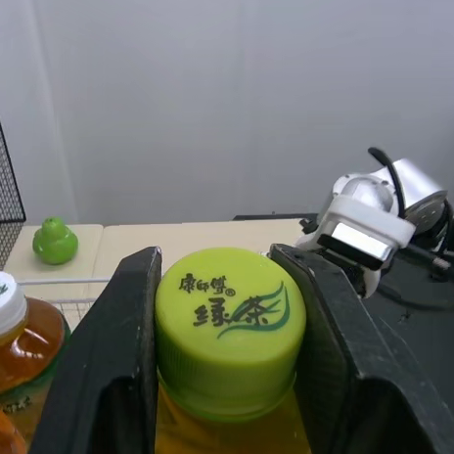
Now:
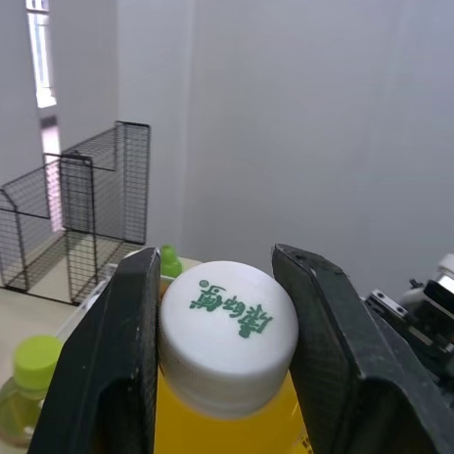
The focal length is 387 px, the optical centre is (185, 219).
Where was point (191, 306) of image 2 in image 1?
moved
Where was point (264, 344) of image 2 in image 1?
moved
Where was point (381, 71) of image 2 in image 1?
out of view
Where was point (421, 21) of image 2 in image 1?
out of view
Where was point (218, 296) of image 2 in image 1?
moved
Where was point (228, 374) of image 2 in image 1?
moved
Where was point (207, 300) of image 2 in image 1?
moved
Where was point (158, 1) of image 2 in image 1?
out of view
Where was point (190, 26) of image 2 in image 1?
out of view
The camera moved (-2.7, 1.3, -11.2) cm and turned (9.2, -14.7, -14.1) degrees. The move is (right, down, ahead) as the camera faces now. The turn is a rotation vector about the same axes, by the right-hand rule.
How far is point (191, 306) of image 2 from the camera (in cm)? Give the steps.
In image 1: it moved, so can't triangulate
Estimated depth ≈ 8.2 cm
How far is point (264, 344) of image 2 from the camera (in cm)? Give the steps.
In image 1: it moved, so can't triangulate
Estimated depth ≈ 7.6 cm
